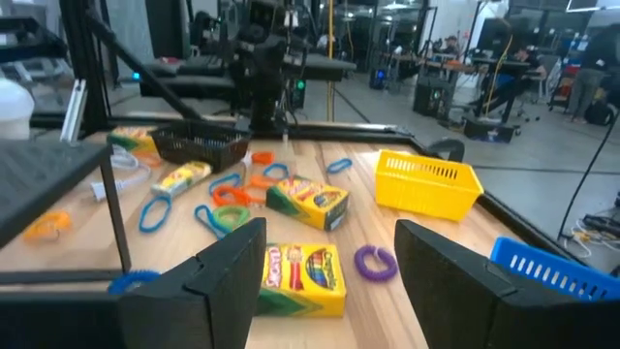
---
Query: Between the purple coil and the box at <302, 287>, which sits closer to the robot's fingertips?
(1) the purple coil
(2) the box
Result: 2
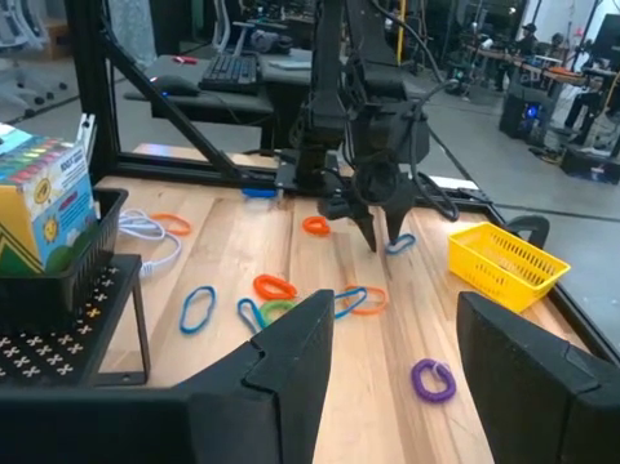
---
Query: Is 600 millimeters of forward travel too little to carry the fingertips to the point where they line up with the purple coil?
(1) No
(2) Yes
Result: 1
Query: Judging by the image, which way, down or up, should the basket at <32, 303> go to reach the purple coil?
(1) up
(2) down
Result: 2
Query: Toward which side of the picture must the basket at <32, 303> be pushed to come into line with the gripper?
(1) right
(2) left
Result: 1
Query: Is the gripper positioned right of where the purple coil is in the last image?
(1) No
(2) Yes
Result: 1
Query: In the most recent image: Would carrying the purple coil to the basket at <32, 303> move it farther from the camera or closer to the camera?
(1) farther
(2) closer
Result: 2
